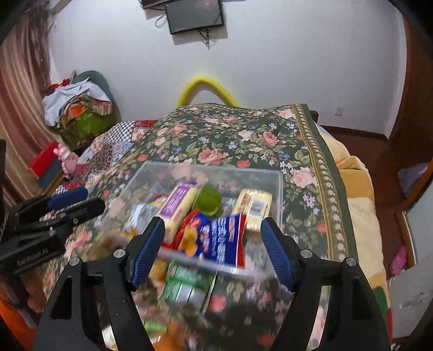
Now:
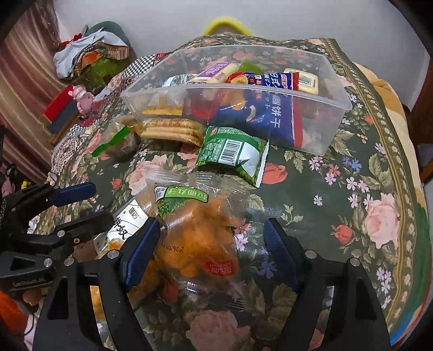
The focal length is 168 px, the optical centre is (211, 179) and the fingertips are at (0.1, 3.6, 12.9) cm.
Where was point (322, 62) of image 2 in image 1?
[277, 184]
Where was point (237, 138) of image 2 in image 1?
[188, 283]
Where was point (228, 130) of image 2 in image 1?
[183, 273]
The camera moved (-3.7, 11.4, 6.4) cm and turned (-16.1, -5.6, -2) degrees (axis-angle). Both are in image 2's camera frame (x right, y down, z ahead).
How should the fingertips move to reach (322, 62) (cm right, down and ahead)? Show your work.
Match in image 1: (277, 184)
Lens distortion: too large to triangulate
Depth by eye ≈ 15.3 cm
Right of the camera ≈ 15.8 cm
Down from the camera ≈ -16.5 cm
Offset = (right, down, depth) - fingertips = (15.8, -16.5, 15.3) - (0.1, 3.6, 12.9) = (15.7, -20.1, 2.4) cm
Would closing now pinch that exact spot? no
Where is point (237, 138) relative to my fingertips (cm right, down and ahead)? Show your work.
Match in image 1: (188, 283)
Lens distortion: too large to triangulate
Depth by eye ≈ 14.8 cm
Right of the camera = (x - centre x) · depth / focal length = (237 - 211) · 14.8 / 168 = 2.3 cm
Down from the camera = (y - centre y) · depth / focal length = (138 - 179) · 14.8 / 168 = -3.6 cm
Offset = (right, down, depth) - fingertips = (2.3, -3.6, 14.8) - (0.1, 3.6, 12.9) = (2.2, -7.2, 1.9) cm
Would closing now pinch that exact spot? no
